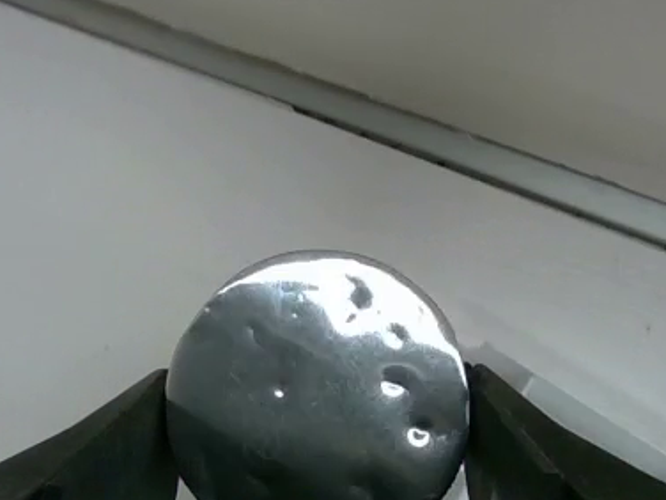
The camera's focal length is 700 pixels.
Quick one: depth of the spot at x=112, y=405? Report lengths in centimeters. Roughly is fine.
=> 12 cm
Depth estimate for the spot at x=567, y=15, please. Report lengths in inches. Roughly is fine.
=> 10 in
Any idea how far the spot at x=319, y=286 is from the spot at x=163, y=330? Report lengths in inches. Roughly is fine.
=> 8 in
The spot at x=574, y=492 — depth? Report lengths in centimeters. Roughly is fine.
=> 8 cm
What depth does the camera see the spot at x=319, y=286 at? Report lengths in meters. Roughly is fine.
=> 0.13 m
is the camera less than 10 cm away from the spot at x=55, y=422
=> no
